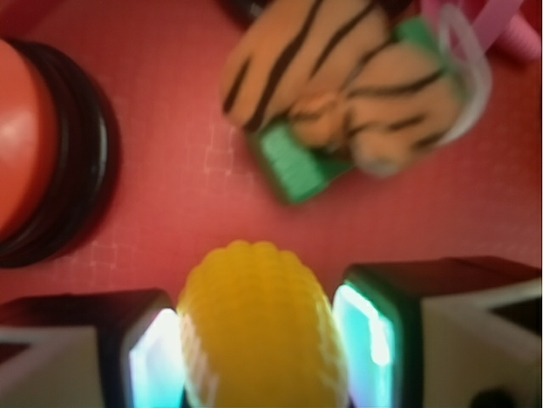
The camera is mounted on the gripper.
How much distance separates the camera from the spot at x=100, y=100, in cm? about 9.7 centimeters
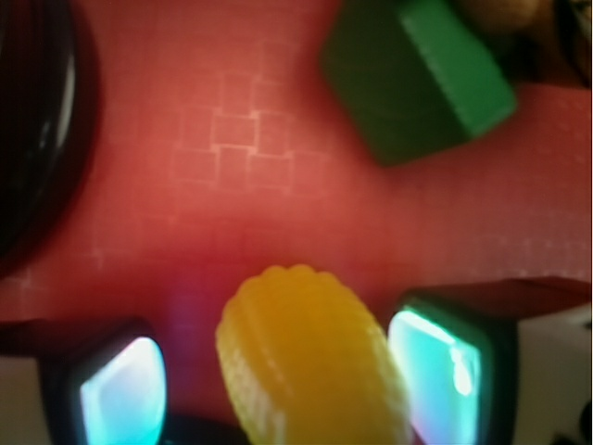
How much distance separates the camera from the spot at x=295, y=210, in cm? about 6.9 centimeters
